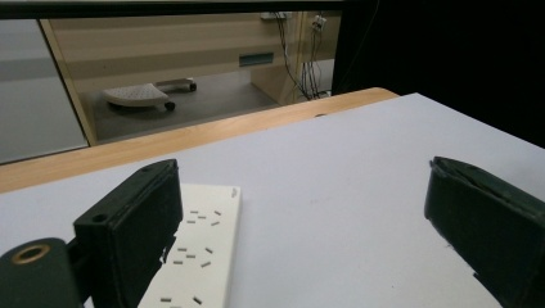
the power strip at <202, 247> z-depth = 25 centimeters
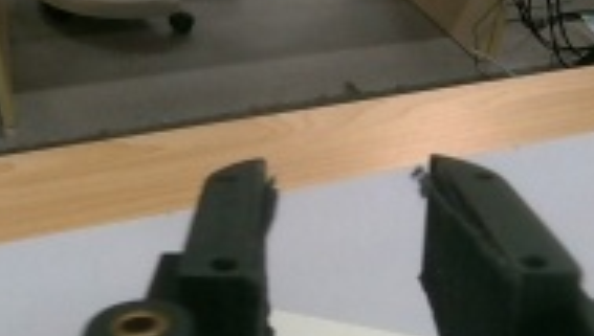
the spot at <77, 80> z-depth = 158 centimeters
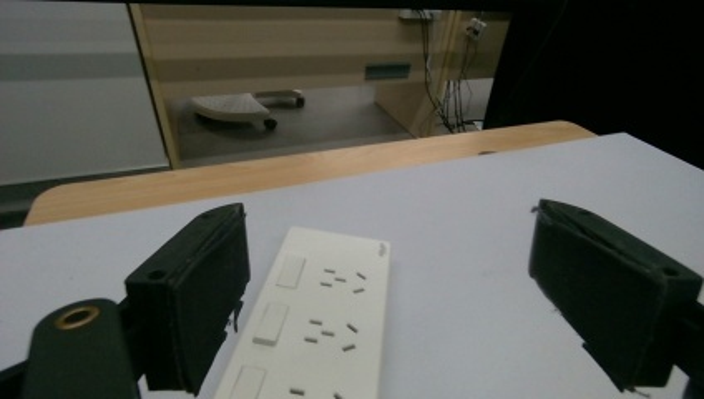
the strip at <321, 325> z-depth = 23 centimeters
